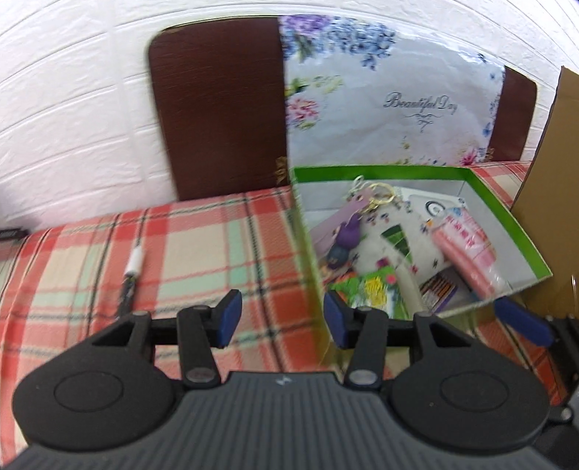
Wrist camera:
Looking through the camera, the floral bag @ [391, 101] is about 35.7 centimetres away.
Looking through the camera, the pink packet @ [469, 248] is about 22.3 centimetres away.
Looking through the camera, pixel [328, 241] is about 26.9 centimetres away.
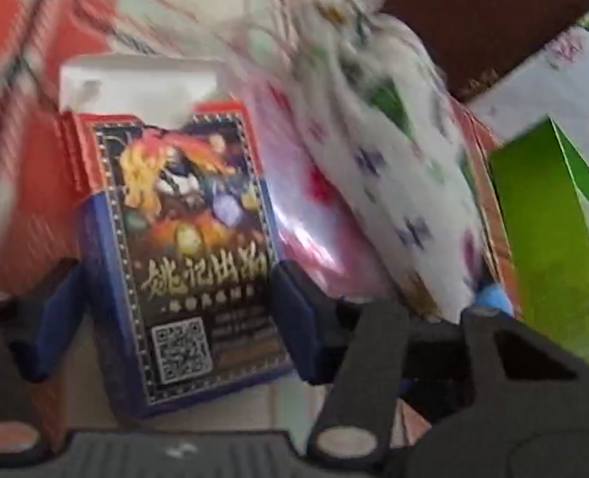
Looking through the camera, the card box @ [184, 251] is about 14.2 centimetres away.
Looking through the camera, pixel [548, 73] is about 51.1 centimetres away.
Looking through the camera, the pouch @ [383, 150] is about 19.3 centimetres away.
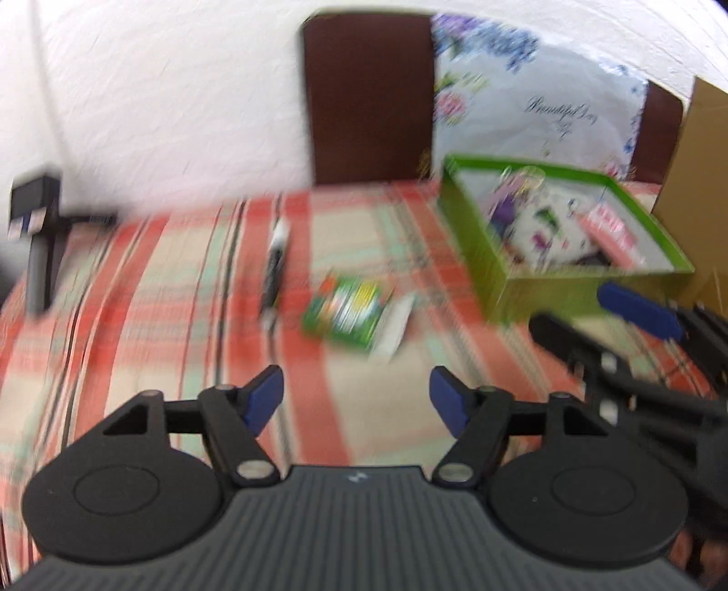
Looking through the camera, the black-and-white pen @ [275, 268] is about 31.6 centimetres away.
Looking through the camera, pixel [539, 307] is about 25.5 centimetres away.
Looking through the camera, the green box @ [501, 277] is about 24.2 centimetres away.
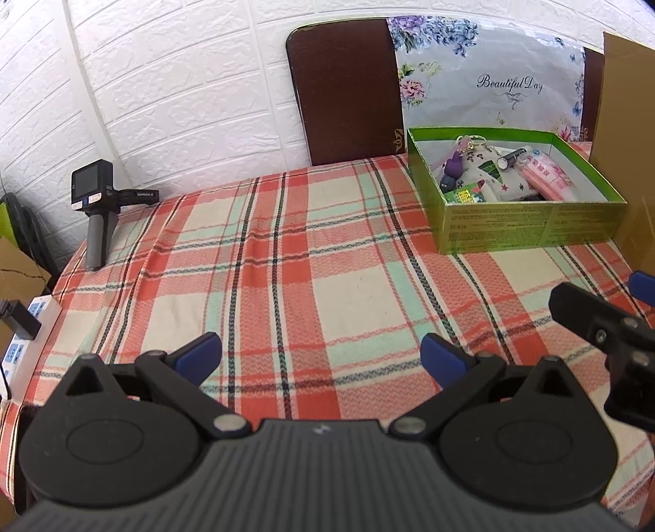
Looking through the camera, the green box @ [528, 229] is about 27.3 centimetres away.
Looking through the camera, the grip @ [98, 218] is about 40.6 centimetres away.
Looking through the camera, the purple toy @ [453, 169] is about 34.1 centimetres away.
